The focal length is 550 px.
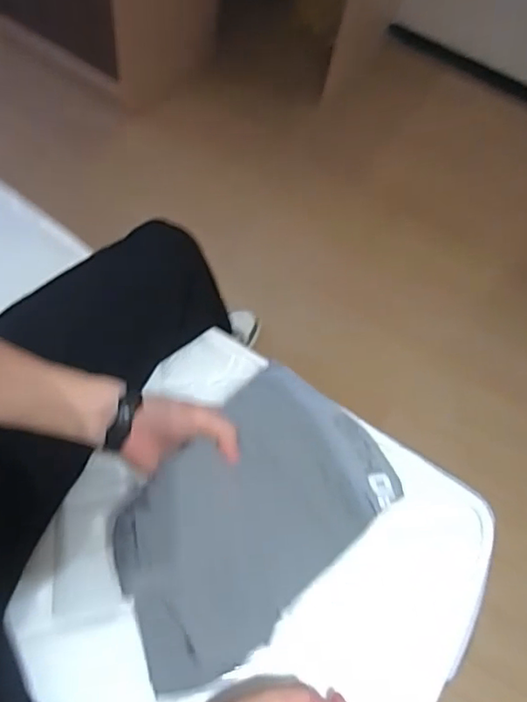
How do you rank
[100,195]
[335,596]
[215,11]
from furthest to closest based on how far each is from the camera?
1. [100,195]
2. [215,11]
3. [335,596]

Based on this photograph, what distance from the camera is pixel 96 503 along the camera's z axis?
1.893ft

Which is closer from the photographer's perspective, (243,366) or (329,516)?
(329,516)

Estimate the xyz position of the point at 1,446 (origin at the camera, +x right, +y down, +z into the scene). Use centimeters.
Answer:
(-24.5, 8.8, 52.6)

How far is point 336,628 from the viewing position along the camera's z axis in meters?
0.564

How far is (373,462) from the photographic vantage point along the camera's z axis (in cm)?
55.7

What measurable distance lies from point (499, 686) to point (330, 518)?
715 mm

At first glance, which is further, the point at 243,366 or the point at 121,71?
the point at 121,71

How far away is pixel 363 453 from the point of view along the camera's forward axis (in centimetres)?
55.5

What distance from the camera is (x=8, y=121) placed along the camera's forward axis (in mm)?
1574

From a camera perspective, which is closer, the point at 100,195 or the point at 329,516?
the point at 329,516

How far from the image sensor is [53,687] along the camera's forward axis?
515mm

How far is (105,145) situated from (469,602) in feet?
4.897

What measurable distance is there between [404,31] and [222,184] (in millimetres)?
781

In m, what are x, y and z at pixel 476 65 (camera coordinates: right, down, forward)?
(0.687, -0.919, 1.701)

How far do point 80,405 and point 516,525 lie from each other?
969 millimetres

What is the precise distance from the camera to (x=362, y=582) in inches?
23.17

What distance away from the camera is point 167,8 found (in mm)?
1382

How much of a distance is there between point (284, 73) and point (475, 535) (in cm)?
155.7

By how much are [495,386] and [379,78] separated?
994 mm

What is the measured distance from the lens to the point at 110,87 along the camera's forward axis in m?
1.526

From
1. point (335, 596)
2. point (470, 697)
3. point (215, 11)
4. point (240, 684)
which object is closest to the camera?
point (240, 684)

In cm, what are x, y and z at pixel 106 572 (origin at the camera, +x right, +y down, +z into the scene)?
(-15.2, 21.4, 55.8)
